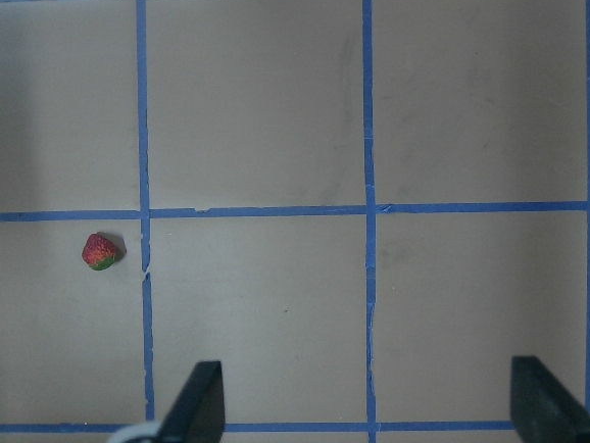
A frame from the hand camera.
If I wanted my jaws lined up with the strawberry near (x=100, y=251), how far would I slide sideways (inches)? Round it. Left 10 in
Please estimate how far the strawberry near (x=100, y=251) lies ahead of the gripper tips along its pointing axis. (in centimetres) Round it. About 32 cm
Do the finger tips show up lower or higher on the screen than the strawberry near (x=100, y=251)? Lower
